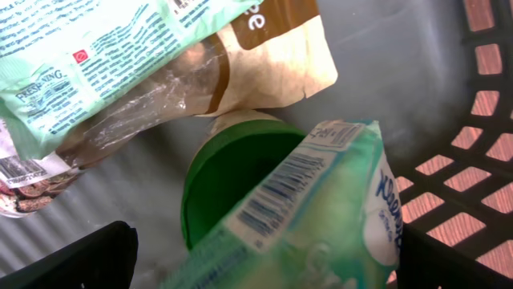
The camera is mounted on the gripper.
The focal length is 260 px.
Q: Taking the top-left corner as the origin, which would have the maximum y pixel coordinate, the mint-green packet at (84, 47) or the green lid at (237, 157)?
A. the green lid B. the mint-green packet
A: A
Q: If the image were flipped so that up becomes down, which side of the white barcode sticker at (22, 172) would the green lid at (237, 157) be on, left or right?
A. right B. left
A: A
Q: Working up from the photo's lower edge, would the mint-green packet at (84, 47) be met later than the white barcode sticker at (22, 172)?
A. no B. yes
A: B
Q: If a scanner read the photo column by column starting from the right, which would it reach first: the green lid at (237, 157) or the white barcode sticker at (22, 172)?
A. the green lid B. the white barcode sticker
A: A
